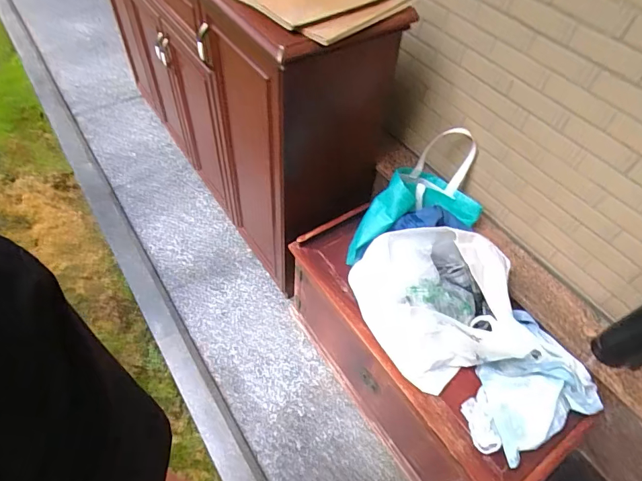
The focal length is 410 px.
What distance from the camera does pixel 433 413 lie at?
96.3cm

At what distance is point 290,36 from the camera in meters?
0.75

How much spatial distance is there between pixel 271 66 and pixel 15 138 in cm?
192.6

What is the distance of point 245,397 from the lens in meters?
1.40

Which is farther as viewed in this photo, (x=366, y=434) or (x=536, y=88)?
(x=366, y=434)

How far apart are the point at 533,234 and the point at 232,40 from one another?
2.927 feet

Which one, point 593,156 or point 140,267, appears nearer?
point 593,156

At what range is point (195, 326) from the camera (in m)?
1.54

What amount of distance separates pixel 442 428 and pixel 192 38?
118.5cm

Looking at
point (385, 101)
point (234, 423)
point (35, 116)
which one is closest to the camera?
point (385, 101)

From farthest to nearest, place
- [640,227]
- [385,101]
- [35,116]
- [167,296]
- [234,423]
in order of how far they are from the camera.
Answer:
[35,116] → [167,296] → [234,423] → [385,101] → [640,227]

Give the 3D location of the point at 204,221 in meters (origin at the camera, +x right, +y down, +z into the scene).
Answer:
(-0.517, -0.084, 1.832)

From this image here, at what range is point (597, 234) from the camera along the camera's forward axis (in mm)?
953

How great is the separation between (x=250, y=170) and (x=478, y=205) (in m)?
0.74

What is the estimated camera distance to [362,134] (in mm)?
1312

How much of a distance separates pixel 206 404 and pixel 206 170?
95.1cm

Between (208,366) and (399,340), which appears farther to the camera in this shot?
(208,366)

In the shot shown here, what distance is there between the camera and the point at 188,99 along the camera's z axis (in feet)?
4.76

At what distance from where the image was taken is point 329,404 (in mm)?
1403

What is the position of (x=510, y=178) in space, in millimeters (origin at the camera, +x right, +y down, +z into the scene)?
(495, -162, 1090)

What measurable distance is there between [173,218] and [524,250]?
1400 mm

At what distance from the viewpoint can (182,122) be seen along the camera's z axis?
66.65 inches

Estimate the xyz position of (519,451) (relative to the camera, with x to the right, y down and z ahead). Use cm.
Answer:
(41.1, 43.7, 86.3)
